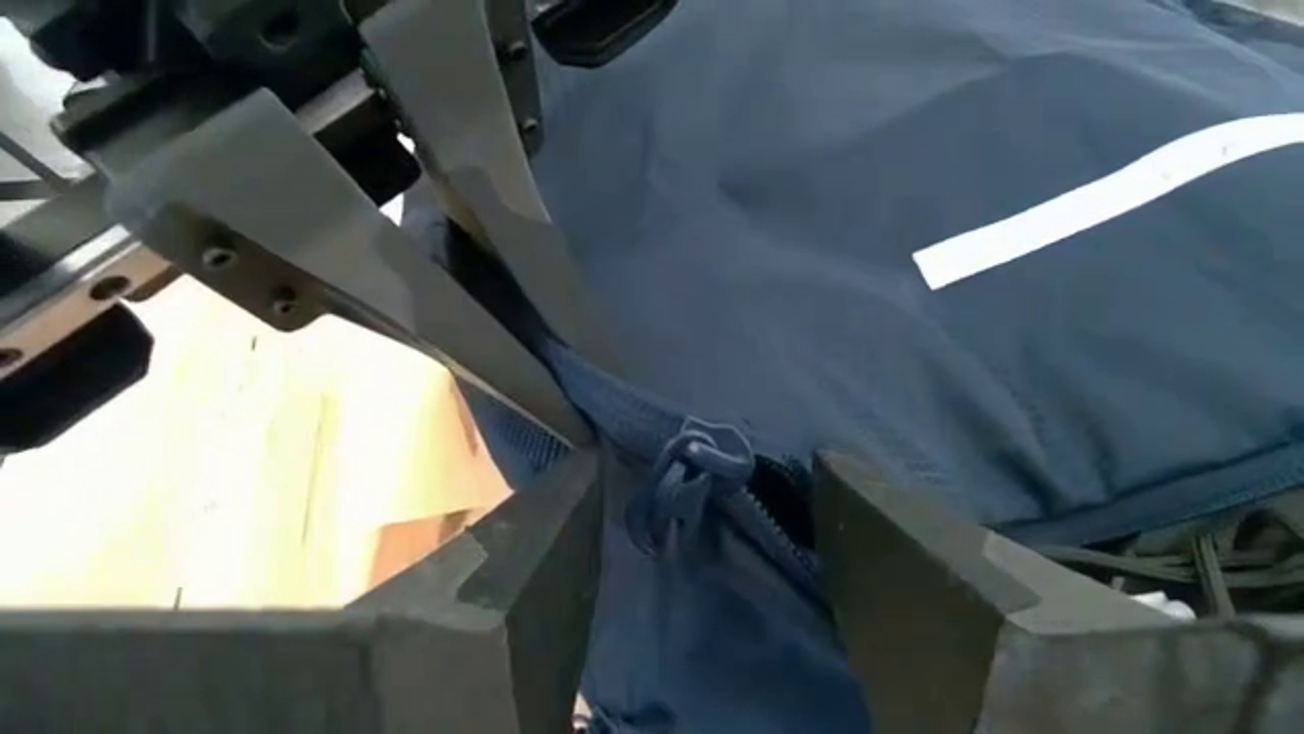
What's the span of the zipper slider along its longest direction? 2.7 centimeters, roughly.
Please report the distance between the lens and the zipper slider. Depth: 11.2 centimeters.
